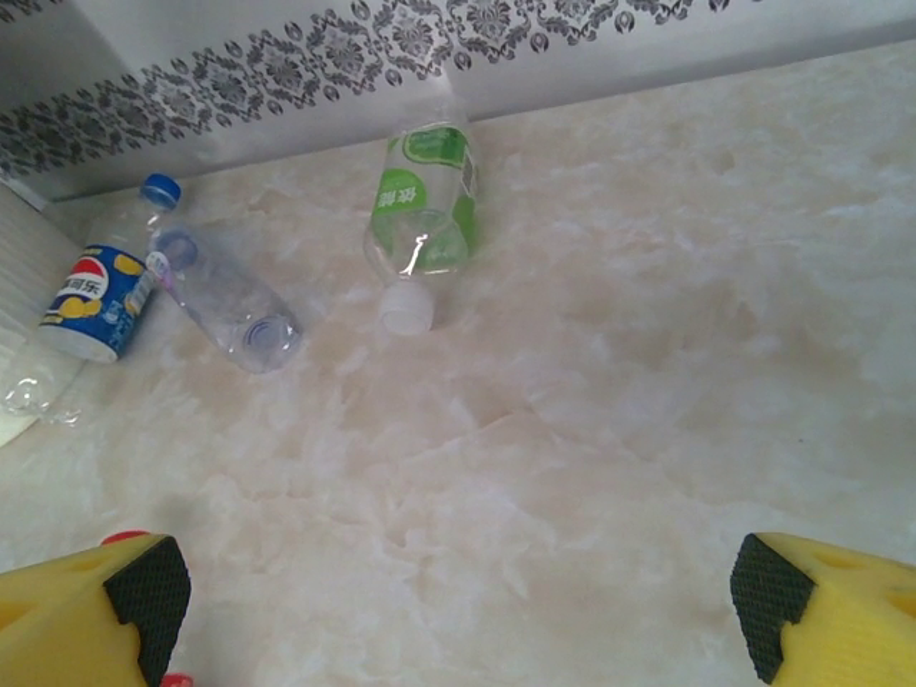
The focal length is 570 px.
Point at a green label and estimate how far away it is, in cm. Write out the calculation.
Location: (434, 146)
Edge pixels: (403, 140), (464, 149)
Apparent size = √((464 − 403)² + (149 − 140)²) = 62 px
True size ≈ 4.1 cm
Distance from the camera = focal length × true size ÷ apparent size = 570 × 4.1 ÷ 62 = 37.7 cm
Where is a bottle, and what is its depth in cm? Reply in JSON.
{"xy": [90, 318], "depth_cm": 42.2}
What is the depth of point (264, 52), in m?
0.449
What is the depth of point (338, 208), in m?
0.458
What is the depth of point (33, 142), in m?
0.586
